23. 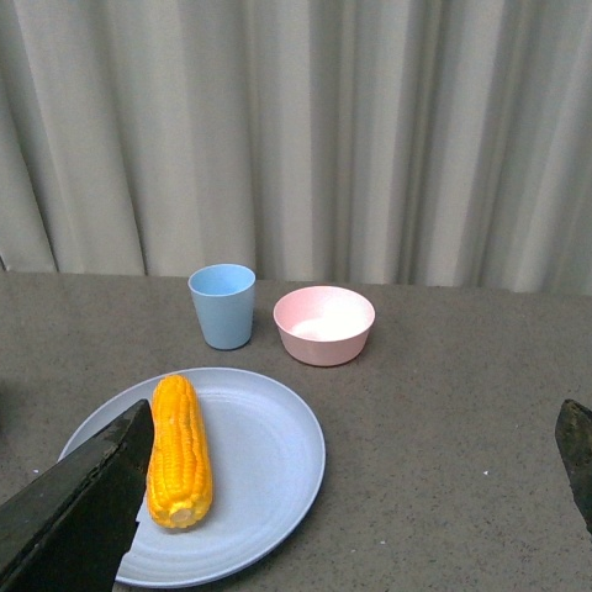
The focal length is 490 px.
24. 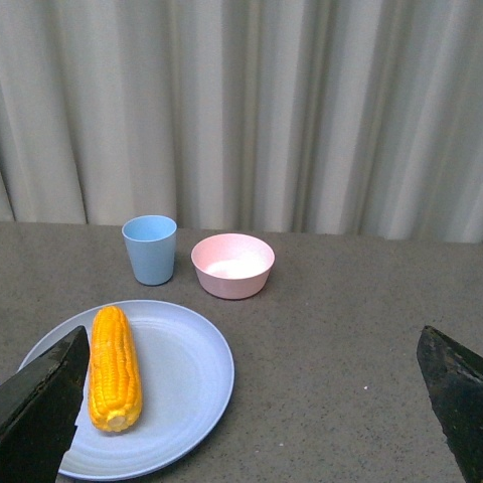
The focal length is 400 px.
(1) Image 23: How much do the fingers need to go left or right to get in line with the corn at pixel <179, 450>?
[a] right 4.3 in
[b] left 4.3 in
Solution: b
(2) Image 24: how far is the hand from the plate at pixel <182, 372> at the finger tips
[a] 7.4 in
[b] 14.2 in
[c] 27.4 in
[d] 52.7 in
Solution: b
